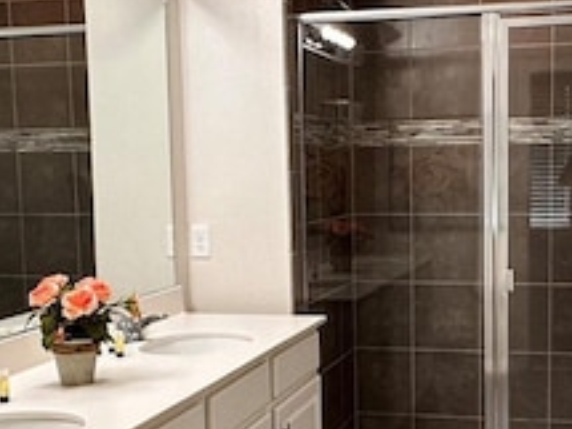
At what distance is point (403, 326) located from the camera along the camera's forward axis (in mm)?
4156

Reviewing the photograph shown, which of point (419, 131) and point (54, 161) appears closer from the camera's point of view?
point (54, 161)

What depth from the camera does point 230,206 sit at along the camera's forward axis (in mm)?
3582

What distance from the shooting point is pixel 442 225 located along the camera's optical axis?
4.06 meters

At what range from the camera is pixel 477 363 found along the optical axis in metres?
3.99

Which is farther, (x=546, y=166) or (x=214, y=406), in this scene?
(x=546, y=166)

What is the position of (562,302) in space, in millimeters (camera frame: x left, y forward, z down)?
(-1137, 3869, 359)

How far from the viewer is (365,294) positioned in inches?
164

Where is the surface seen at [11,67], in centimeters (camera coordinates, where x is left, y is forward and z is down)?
(75, 280, -40)

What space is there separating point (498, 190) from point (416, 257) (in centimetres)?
57

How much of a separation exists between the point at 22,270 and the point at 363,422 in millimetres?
1984

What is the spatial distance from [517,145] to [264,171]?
1.00 m

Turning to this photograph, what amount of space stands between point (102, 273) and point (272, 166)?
769 millimetres

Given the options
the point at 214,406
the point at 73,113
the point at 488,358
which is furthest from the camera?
the point at 488,358

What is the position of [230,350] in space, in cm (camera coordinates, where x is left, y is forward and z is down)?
(16, 287, 40)

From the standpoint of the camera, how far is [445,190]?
13.3ft

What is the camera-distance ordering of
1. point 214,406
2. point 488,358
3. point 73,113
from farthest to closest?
point 488,358, point 73,113, point 214,406

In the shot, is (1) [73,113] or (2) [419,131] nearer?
(1) [73,113]

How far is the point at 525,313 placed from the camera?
151 inches

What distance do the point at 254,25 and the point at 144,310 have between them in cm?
108

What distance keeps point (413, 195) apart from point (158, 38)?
4.23ft

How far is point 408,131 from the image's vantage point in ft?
13.5

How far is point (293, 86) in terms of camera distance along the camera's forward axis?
359cm
